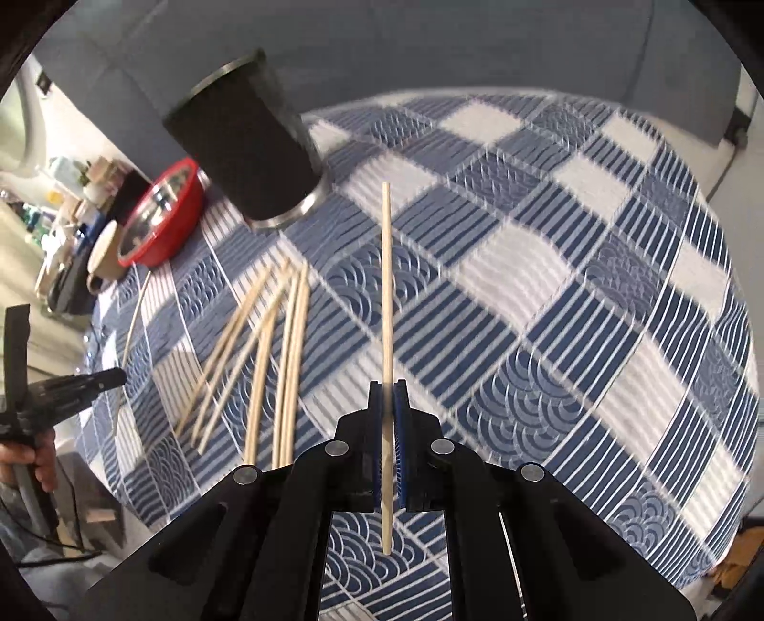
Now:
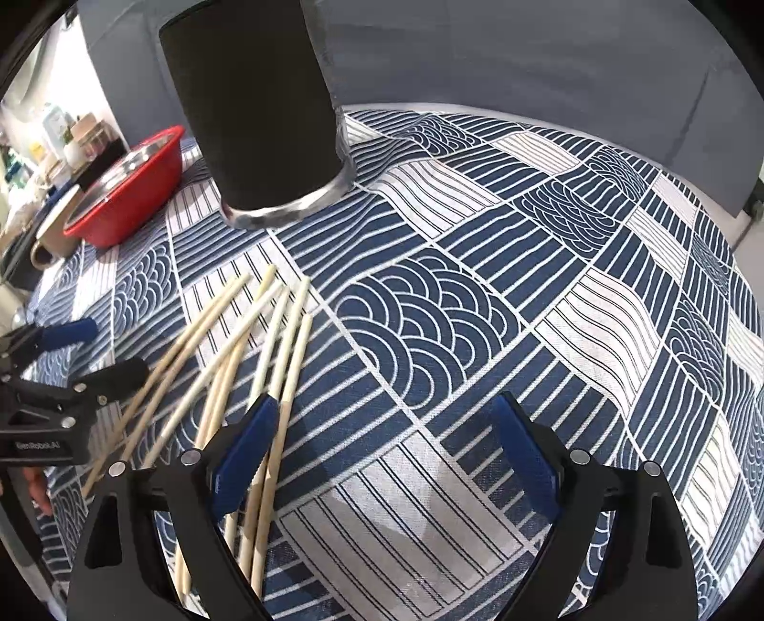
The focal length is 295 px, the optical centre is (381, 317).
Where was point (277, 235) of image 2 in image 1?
[285, 234]
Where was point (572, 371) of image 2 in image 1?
[473, 301]
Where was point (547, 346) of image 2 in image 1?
[457, 285]
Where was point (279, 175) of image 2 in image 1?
[277, 198]
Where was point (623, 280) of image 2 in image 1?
[537, 226]
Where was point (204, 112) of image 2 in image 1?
[215, 172]
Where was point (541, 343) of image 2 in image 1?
[454, 283]
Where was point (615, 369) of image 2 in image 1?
[516, 297]
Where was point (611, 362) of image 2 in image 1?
[513, 292]
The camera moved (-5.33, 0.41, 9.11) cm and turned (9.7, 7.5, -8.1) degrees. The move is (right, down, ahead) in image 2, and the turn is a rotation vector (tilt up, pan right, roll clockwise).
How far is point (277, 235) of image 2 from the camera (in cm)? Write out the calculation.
In image 1: (285, 234)
Lens distortion: too large to triangulate
Depth ≈ 18.2 cm
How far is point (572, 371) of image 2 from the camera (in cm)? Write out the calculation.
In image 1: (473, 301)
Lens distortion: too large to triangulate
Depth ≈ 12.1 cm
